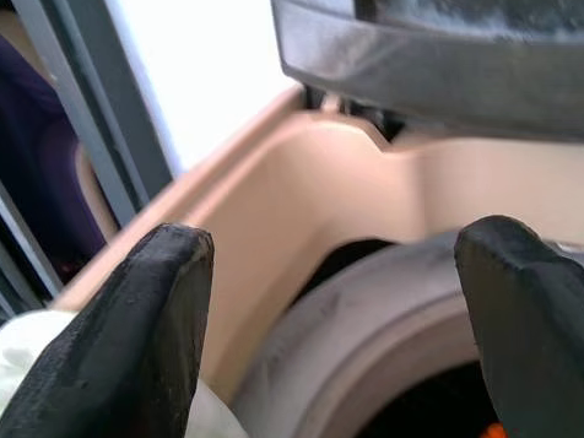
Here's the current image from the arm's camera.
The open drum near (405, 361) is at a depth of 13 inches.
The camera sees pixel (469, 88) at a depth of 10 inches.
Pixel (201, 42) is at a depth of 21 inches.
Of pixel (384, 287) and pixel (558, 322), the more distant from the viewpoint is pixel (384, 287).
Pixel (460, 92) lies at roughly 10 inches from the camera.
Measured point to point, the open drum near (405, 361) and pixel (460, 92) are 7 inches apart.
